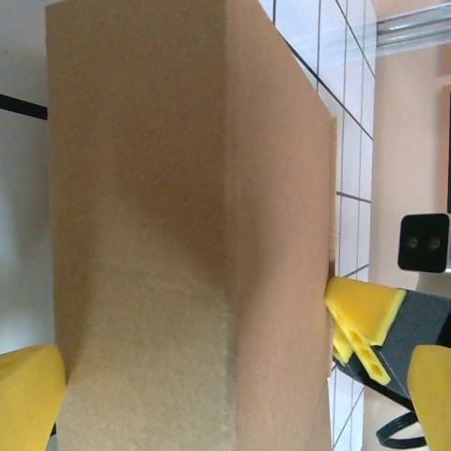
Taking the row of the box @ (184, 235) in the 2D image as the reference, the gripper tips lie below it.
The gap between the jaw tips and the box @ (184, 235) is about 3.6 centimetres.
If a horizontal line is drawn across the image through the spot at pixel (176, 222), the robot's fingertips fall below it.
